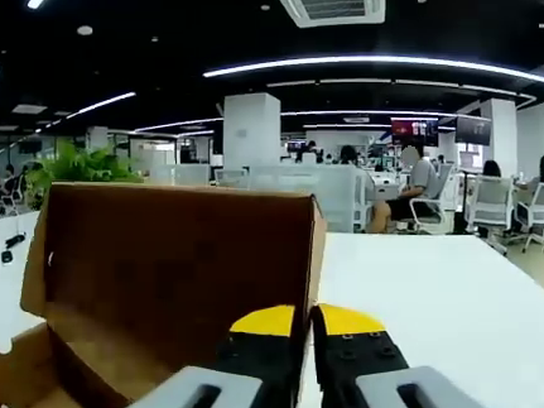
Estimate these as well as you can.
Question: Need the closer of pixel [472, 303] and pixel [465, 62] to the camera.
Answer: Pretty sure it's pixel [472, 303].

Question: Report the depth value at pixel [432, 132].
Answer: Pixel [432, 132] sits about 2.78 m away.

Question: Give the 3D distance separating pixel [519, 188] and pixel [472, 303].
Answer: It's about 3.07 m.

Question: Is pixel [345, 114] nearer the camera than pixel [437, 219] is?
Answer: No.

